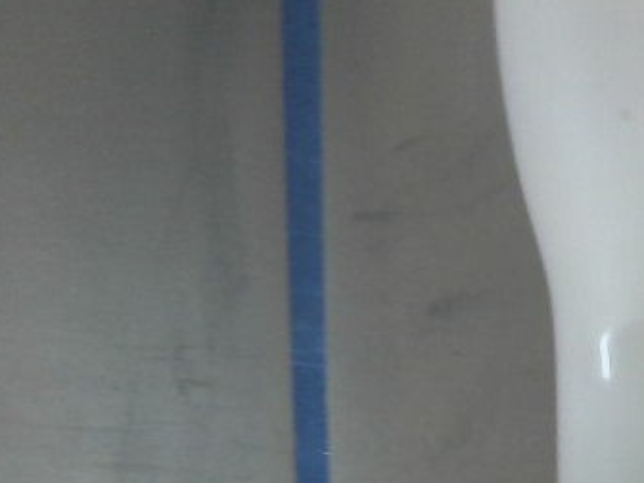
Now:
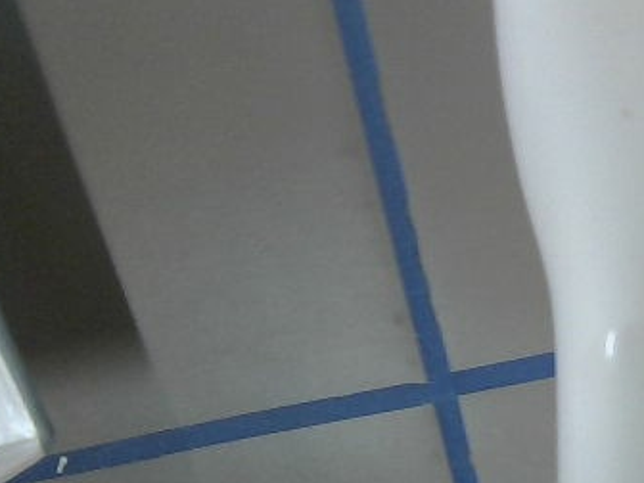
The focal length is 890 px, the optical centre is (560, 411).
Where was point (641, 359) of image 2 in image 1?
moved
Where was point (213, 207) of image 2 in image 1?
out of view
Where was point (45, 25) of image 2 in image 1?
out of view
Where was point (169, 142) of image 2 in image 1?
out of view
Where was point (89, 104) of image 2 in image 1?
out of view
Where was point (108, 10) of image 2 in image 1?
out of view
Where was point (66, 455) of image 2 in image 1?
out of view
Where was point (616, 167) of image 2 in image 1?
moved
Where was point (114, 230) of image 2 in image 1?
out of view
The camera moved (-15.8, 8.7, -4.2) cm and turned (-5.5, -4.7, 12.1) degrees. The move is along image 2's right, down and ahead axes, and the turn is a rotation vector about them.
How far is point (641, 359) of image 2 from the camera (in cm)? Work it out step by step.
In image 1: it moved, so can't triangulate
Depth ≈ 12.3 cm
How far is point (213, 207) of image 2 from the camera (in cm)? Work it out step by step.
In image 1: out of view, so can't triangulate
Depth ≈ 31.6 cm
